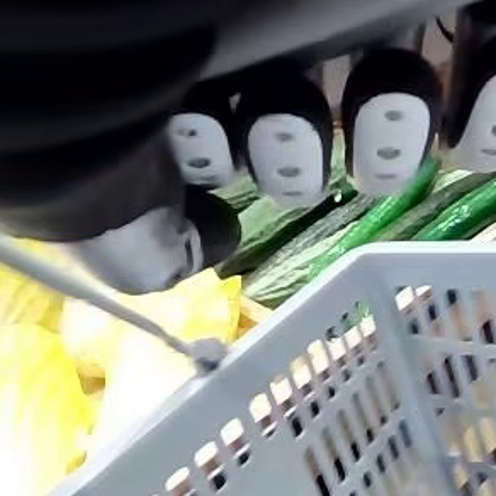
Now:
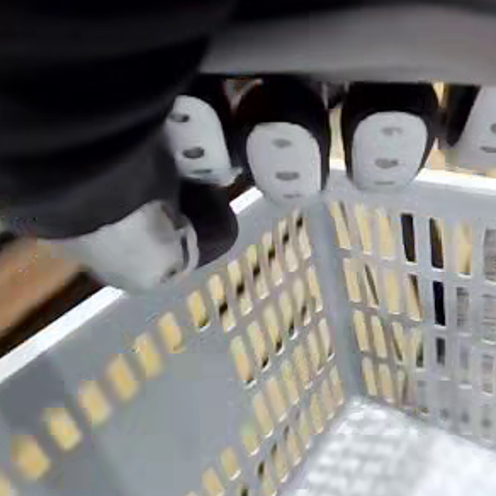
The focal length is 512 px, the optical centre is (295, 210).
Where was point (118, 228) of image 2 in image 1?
on the gripper
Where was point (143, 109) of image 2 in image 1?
on the gripper
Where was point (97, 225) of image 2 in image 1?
on the gripper
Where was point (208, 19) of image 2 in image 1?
on the gripper
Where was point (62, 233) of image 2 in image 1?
on the gripper
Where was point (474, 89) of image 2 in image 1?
on the gripper
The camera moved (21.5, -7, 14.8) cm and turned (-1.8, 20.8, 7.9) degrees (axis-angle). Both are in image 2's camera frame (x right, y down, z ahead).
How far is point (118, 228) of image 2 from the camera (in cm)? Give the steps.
Match in image 1: it moves with the camera, so can't triangulate
Depth ≈ 8.6 cm
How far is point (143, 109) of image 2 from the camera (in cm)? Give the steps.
Match in image 1: it moves with the camera, so can't triangulate
Depth ≈ 6.5 cm
